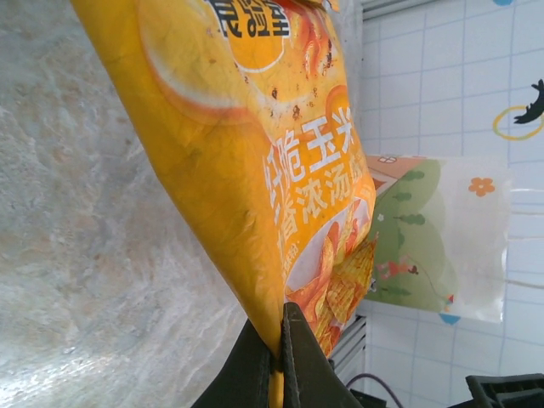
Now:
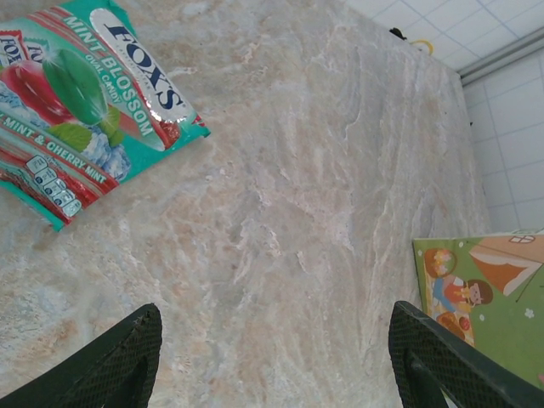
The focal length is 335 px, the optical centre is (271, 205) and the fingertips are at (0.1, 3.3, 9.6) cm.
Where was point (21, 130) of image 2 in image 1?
out of view
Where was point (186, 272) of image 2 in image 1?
[71, 137]
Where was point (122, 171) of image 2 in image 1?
out of view
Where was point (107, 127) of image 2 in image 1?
out of view
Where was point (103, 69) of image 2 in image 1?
out of view
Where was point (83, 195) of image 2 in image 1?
out of view
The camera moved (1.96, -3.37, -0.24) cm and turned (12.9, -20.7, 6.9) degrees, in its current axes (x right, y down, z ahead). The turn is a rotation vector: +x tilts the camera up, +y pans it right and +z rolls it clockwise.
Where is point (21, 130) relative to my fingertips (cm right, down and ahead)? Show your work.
In image 1: out of view, so can't triangulate
Depth ≈ 19.9 cm
Right of the camera ≈ -15.1 cm
Down from the camera ≈ -4.5 cm
From the fingertips = (right, down, depth) - fingertips = (-15.1, -4.5, 19.9) - (0.1, 3.3, 9.6) = (-15.2, -7.8, 10.3) cm
If I closed now, would that point be between the fingertips? no
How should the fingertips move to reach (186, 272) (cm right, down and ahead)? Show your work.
In image 1: (71, 137)
Lens distortion: small
With the camera's turn undone = (71, 137) rotated by (-12.9, 20.7, -6.9) degrees = (211, 232)
Parallax in y = 232 - 272 = -40 px
Pixels from centre = 232 - 205 = 27 px
Depth = (focal length * move down - pixels from centre * move ahead) / parallax = (335 * (-3.37) - 27 * (-0.24)) / (-40) = (-1128.95 - (-6.48)) / (-40) = -1122.47 / (-40) = 28.1 cm
Right of the camera = (x - centre x) * depth / focal length = (186 - 271) * 28.1 / 335 = -7.1 cm
Down from the camera = (y - centre y) * depth / focal length = (272 - 205) * 28.1 / 335 = 5.6 cm
From the fingertips = (right, down, depth) - fingertips = (-7.1, 5.6, 28.1) - (0.1, 3.3, 9.6) = (-7.2, 2.3, 18.5) cm
If I closed now, would that point be between the fingertips? no
